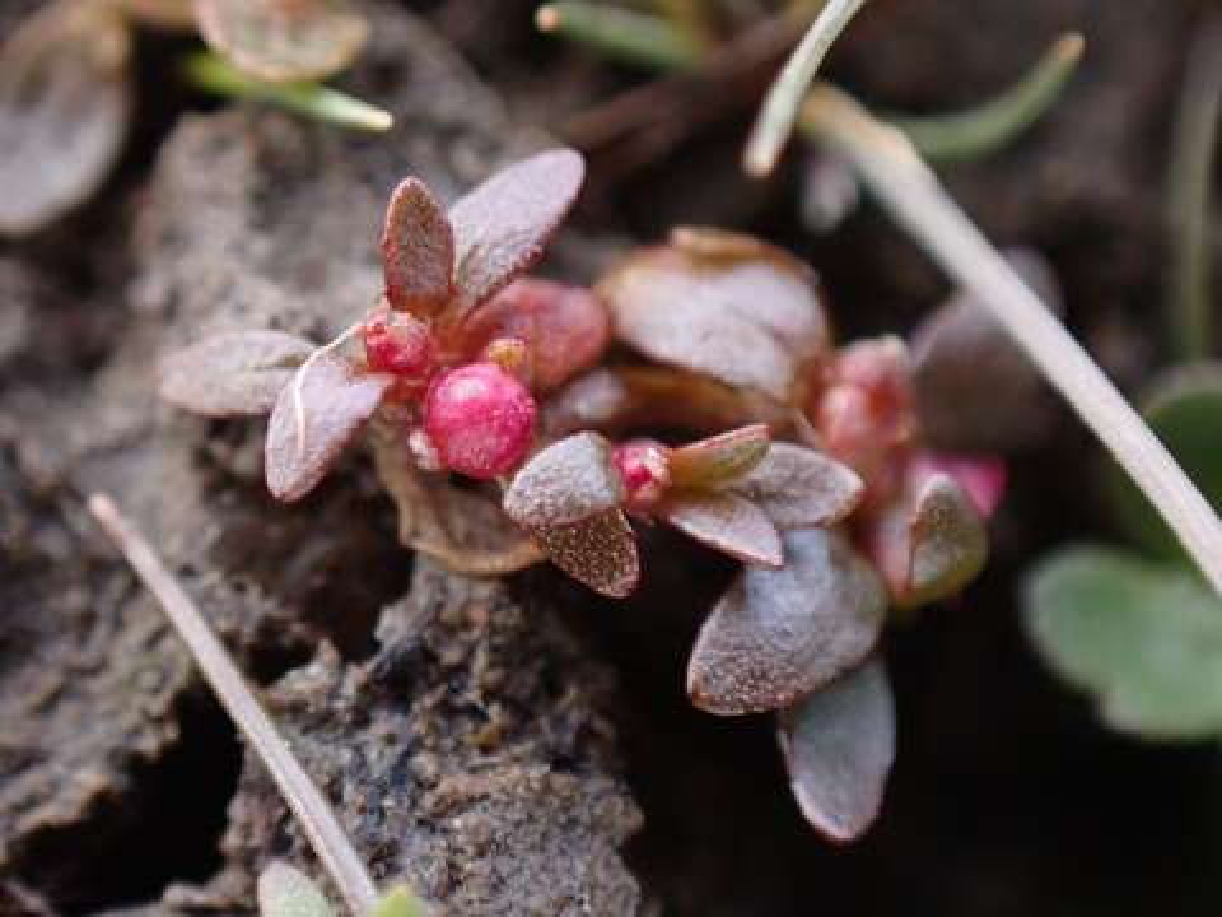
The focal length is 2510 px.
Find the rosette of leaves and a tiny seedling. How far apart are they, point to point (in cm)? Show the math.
Rosette of leaves: at (426, 365), depth ≈ 3.8 cm
Tiny seedling: at (630, 457), depth ≈ 3.8 cm
Gap in the image plane ≈ 0.3 cm
Depth gap = 3.8 - 3.8 = 0.0 cm
Distance = √(gap in the image plane² + depth gap²) = √(0.3² + 0.0²) = 0.3 cm
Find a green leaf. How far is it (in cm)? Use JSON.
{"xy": [996, 110], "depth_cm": 4.6}
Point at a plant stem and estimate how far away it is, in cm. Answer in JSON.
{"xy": [286, 95], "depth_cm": 4.3}
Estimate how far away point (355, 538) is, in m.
0.041
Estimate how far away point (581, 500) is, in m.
0.036
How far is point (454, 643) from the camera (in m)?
0.039
